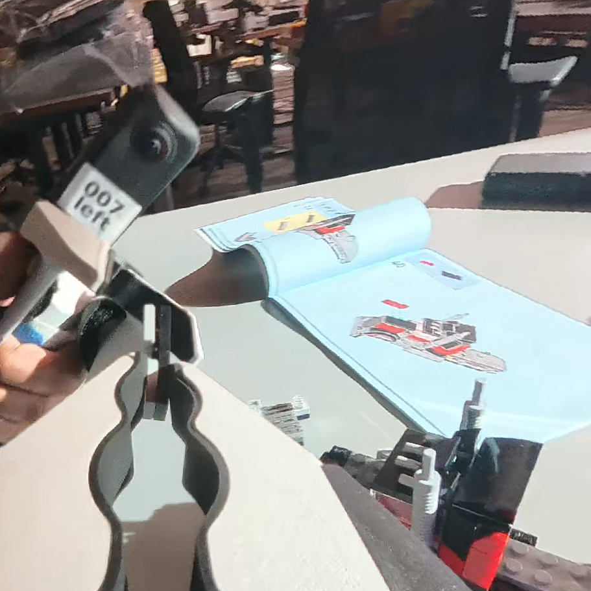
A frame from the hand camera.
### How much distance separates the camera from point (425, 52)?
1.402 m.

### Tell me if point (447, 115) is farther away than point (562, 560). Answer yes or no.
Yes.

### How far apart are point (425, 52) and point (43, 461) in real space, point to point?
1.452 m.

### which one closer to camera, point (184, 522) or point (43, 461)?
Point (43, 461).

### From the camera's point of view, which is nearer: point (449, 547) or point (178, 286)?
Point (449, 547).

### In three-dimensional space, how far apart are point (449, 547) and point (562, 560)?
0.043 m.

